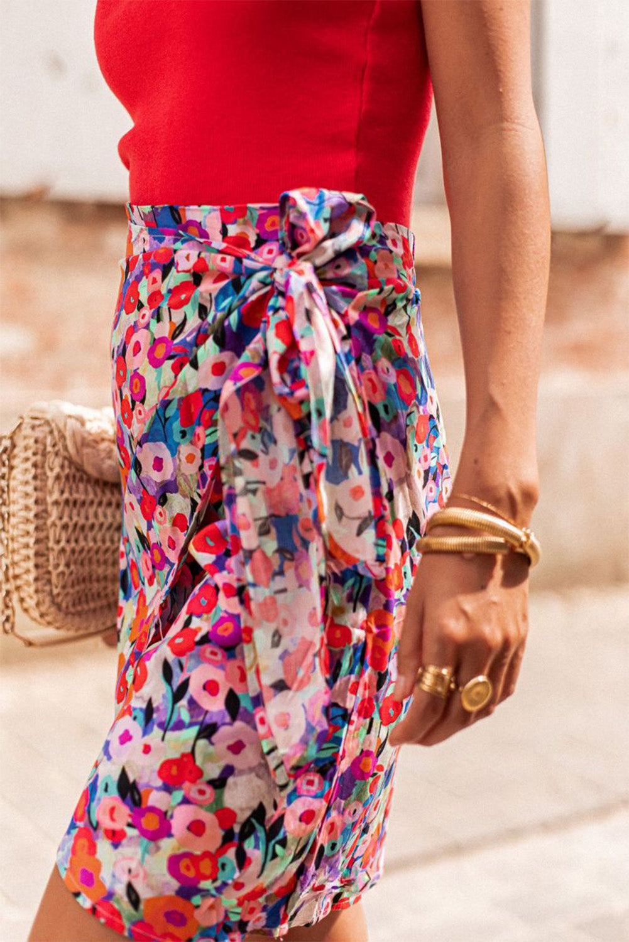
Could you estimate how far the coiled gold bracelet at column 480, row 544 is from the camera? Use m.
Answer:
1.050 meters
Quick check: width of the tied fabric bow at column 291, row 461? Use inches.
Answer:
3.8 inches
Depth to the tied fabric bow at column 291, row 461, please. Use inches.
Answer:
44.1 inches
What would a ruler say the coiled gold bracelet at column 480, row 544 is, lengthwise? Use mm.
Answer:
66 millimeters
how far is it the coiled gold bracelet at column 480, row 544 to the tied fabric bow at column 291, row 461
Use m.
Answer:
0.139 meters
